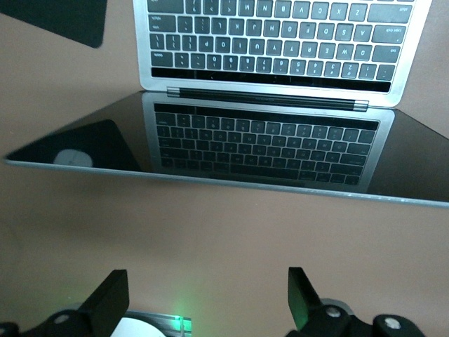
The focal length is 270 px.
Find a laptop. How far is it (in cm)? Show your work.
Position in the image: (269, 91)
Endpoints: (142, 96), (400, 96)
Size in pixels = 400 − 142 = 258 px
Actual size ≈ 29.6 cm
Depth = focal length × actual size ÷ size in pixels = 270 × 29.6 ÷ 258 = 31.0 cm
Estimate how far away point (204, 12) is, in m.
0.289
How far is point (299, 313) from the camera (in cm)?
12.6
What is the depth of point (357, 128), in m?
0.256
